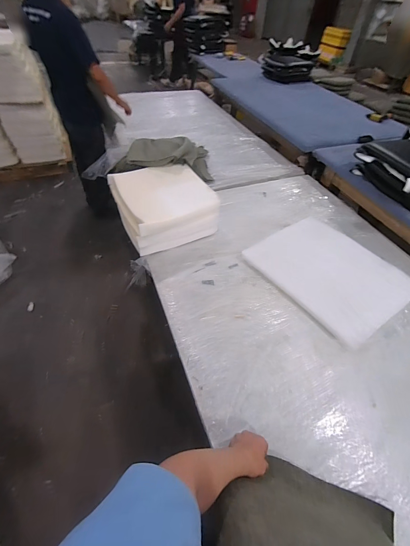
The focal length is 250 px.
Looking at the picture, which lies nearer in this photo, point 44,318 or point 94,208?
point 44,318

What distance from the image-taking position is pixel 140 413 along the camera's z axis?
125.1cm

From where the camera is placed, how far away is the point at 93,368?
1.421 metres

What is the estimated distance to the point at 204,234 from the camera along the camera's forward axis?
1.199 m

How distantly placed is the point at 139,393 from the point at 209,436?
0.740 m

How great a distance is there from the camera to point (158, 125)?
2056 millimetres

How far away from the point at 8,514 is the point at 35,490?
0.099m

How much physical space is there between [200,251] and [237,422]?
710mm

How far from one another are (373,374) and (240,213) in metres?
0.916

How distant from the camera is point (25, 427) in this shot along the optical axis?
1210 millimetres

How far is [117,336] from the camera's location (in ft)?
5.116

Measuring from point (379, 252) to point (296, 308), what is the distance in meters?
0.597

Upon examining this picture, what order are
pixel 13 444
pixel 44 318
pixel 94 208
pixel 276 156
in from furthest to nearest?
pixel 94 208
pixel 276 156
pixel 44 318
pixel 13 444

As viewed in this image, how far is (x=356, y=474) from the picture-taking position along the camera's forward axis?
26.12 inches

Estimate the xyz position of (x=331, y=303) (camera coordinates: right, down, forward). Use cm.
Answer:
(50.5, 12.2, 100.1)

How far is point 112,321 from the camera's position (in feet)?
5.330

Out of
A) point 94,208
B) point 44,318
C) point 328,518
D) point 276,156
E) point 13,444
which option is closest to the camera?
point 328,518

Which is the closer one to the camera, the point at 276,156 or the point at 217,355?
the point at 217,355

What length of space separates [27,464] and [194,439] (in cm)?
76.8

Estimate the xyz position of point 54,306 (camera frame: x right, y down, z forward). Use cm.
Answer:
(-101.8, 22.5, 169.2)

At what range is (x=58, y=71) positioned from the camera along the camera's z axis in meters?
1.509

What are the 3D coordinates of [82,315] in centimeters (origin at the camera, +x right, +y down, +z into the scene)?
(-80.7, 28.2, 164.5)

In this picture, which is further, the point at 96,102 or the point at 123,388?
the point at 96,102
